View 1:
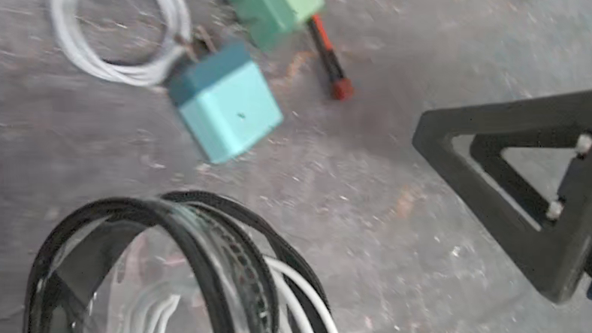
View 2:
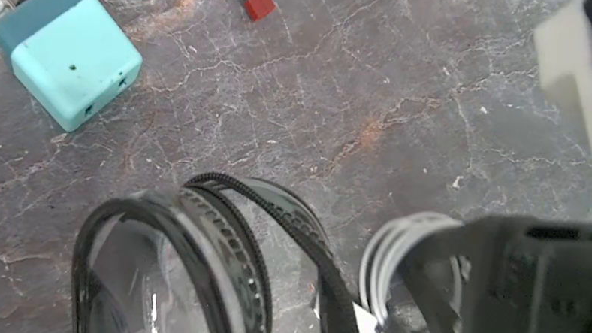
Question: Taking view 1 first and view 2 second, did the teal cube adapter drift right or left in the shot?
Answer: Left

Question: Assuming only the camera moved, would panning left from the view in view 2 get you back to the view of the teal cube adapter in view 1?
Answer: Yes

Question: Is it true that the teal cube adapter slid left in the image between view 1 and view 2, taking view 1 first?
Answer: Yes

